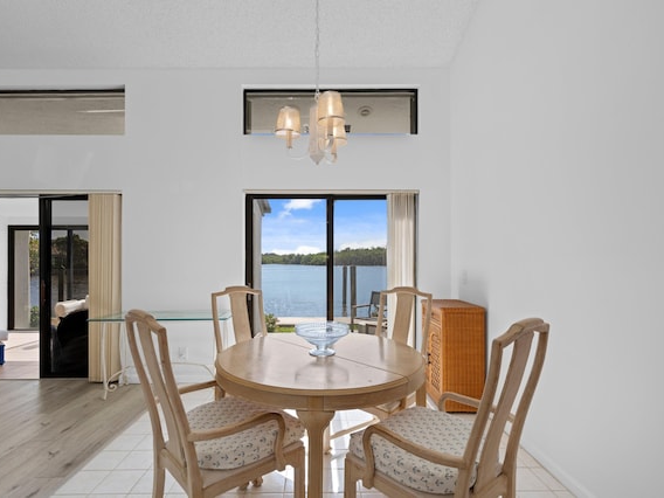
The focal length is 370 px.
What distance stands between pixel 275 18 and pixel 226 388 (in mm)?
3027

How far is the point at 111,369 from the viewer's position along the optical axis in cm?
380

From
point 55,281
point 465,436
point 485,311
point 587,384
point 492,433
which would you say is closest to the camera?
point 492,433

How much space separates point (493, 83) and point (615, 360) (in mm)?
2194

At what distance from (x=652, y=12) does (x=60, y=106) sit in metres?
4.86

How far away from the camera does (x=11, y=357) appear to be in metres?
4.69

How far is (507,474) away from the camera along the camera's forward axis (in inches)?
56.8

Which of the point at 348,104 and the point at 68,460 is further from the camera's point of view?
the point at 348,104

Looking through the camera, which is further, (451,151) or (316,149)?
(451,151)

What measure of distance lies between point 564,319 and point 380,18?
2.74 m

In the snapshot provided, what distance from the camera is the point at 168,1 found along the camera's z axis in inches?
119

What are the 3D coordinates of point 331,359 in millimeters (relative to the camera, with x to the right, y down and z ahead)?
(-6, 564, 1914)

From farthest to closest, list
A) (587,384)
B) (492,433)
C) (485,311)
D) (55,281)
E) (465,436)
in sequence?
(55,281) > (485,311) > (587,384) > (465,436) > (492,433)

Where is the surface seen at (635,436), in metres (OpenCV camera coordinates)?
(1.30, 0.81, 1.66)

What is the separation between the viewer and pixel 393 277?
4.05 m

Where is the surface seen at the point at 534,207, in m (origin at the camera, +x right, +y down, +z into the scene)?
(1.29, -0.27, 2.45)

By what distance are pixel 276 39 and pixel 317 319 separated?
9.29ft

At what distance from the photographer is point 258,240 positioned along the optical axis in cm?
415

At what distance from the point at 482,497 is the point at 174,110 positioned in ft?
13.4

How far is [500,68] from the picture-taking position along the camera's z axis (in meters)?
2.89

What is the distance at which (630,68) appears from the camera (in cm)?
171

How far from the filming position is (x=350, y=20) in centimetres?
323
